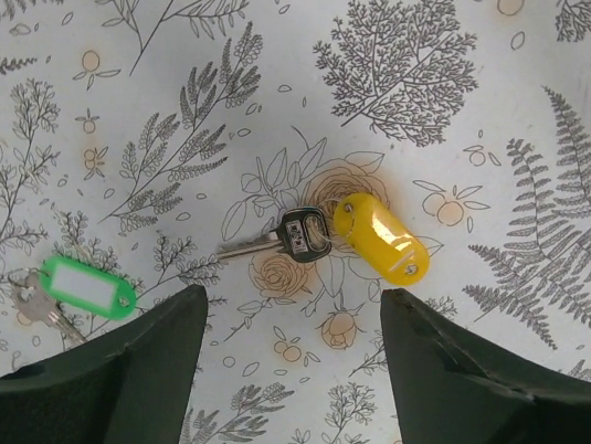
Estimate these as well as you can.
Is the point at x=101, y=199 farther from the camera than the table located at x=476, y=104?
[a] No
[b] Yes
[b] Yes
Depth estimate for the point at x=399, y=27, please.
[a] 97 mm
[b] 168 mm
[b] 168 mm
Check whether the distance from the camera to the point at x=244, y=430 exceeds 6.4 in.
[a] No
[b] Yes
[b] Yes
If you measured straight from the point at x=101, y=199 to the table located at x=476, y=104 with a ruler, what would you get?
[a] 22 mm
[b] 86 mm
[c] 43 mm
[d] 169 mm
[d] 169 mm
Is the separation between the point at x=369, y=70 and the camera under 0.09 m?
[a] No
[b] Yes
[a] No
